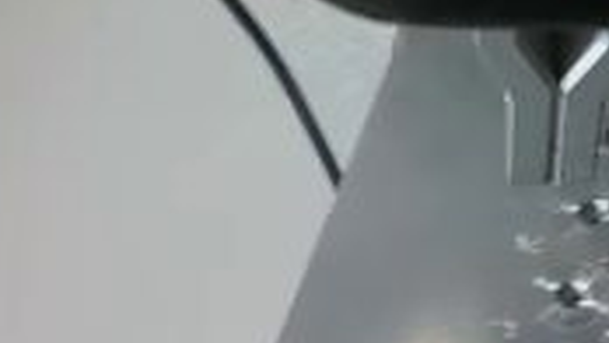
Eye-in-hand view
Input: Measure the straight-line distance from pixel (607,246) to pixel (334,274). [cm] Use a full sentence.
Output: Pixel (607,246) and pixel (334,274) sit about 6.3 cm from each other.
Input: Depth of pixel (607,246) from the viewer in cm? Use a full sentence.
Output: Pixel (607,246) sits 22.9 cm from the camera.
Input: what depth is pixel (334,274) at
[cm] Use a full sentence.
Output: The camera is separated from pixel (334,274) by 25.0 cm.
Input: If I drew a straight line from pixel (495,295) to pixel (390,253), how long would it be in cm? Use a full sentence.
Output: The real-world distance between pixel (495,295) and pixel (390,253) is approximately 2.7 cm.
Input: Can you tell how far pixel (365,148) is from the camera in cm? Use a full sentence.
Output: In camera coordinates, pixel (365,148) has a depth of 26.2 cm.
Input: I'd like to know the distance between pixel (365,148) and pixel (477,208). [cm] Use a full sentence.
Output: The distance of pixel (365,148) from pixel (477,208) is about 3.4 cm.
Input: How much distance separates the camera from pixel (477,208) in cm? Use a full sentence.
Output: Pixel (477,208) is at a depth of 24.5 cm.
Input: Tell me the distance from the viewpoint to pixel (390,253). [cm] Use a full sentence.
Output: The image puts pixel (390,253) at a depth of 24.7 cm.
